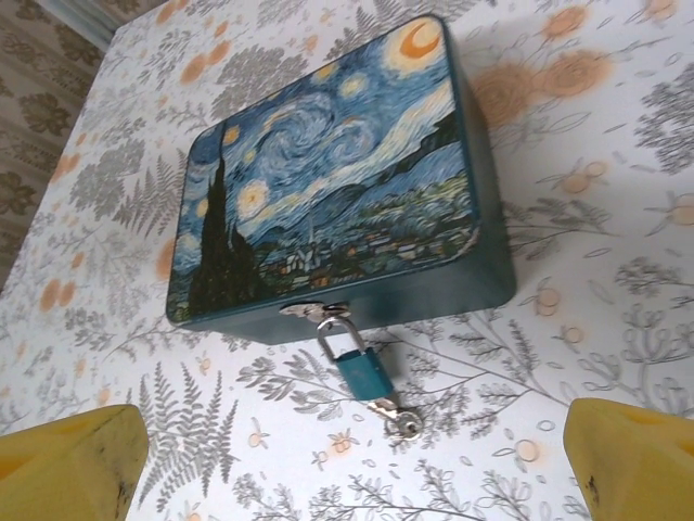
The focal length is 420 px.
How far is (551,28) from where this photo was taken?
0.815 feet

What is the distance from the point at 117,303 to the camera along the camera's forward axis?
398 mm

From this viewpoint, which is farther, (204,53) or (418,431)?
(204,53)

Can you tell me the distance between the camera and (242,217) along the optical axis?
0.726ft

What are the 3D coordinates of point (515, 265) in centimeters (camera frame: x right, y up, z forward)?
(8.4, -0.3, 21.3)

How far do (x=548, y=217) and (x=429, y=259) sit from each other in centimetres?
9.3

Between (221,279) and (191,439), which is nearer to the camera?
(221,279)

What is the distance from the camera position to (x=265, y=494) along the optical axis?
0.24 meters

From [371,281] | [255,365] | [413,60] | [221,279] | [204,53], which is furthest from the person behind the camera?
[204,53]

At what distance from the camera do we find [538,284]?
0.20 meters

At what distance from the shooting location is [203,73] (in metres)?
0.46

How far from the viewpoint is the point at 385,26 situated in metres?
0.33

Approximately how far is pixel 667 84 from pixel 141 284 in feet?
1.33

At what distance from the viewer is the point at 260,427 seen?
263 mm

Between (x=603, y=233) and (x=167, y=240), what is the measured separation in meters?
0.34

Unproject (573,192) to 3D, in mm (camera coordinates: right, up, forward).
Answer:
(111, 34, 210)

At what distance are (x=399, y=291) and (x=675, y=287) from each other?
115mm

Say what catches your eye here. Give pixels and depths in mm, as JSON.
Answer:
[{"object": "table", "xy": [618, 326], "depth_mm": 181}, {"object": "tin", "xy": [325, 185], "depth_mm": 196}, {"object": "small key", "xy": [397, 419], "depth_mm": 216}, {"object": "padlock", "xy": [356, 369], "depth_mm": 212}]
